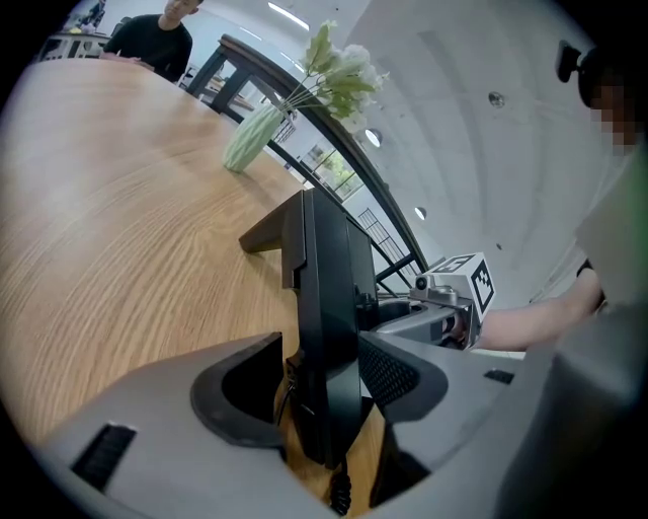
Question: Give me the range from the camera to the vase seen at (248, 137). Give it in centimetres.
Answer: The estimated depth of the vase seen at (248, 137) from the camera is 18.2 centimetres.

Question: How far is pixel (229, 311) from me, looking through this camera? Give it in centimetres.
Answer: The distance between the lens and pixel (229, 311) is 10.4 centimetres.

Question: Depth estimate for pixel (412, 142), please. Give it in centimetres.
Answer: Pixel (412, 142) lies at roughly 320.5 centimetres from the camera.

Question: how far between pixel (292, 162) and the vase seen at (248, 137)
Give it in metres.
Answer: The distance from pixel (292, 162) to the vase seen at (248, 137) is 0.436 metres.

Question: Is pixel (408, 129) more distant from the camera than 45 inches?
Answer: Yes

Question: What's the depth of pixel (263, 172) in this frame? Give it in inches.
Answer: Pixel (263, 172) is at a depth of 12.6 inches.

